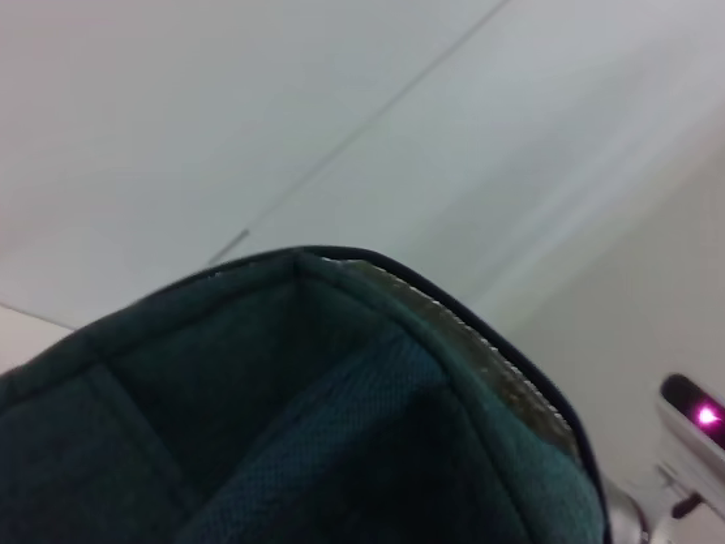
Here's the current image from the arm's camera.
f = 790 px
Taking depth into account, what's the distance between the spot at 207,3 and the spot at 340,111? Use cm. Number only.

16.9

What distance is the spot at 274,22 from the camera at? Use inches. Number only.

18.2

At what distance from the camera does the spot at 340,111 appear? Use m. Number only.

0.574

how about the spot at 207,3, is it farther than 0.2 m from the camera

Yes

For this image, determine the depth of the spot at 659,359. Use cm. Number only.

156.8

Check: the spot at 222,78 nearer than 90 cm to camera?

Yes

